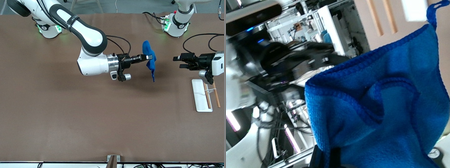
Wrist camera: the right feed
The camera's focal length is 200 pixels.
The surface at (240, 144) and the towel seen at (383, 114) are 453 millimeters apart.
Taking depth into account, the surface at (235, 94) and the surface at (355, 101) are 227 millimeters apart.
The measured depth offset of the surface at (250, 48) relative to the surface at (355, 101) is 132 millimeters.
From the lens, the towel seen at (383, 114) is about 155 millimeters away.
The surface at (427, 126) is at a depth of 182 millimeters.
